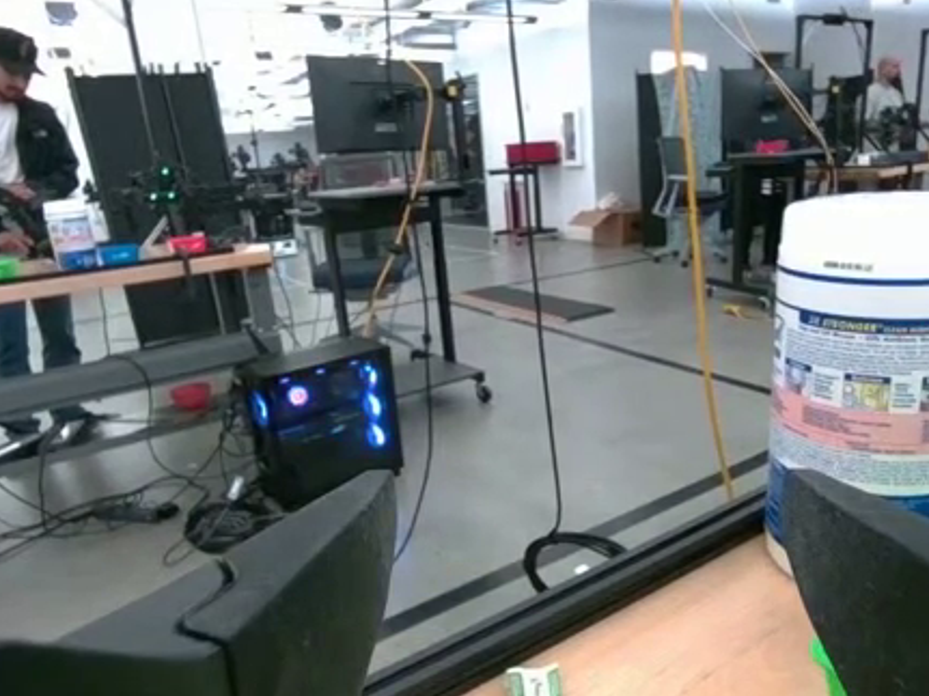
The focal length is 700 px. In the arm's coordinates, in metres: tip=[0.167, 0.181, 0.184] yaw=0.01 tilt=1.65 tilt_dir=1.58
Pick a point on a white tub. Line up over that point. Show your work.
White tub: pixel (895, 376)
Where the gripper would land: below the picture
Offset right in the picture ≈ 0.160 m
Offset up in the picture ≈ 0.213 m
Picture right, in the arm's axes = (cos(yaw), sin(yaw)) = (cos(0.01), sin(0.01)) = (1.000, 0.010)
Picture up, in the arm's axes = (-sin(yaw), cos(yaw)) = (-0.010, 1.000)
Move = offset right × picture right + offset up × picture up = 0.160 × (1.000, 0.010) + 0.213 × (-0.010, 1.000) = (0.158, 0.215) m
Goal = tip + move = (0.167, 0.181) + (0.158, 0.215) = (0.325, 0.396) m
Length of the move = √(0.158² + 0.215²) = 0.267 m
Lined up to begin with (within 0.02 m)? 0.267 ≥ 0.02, so no
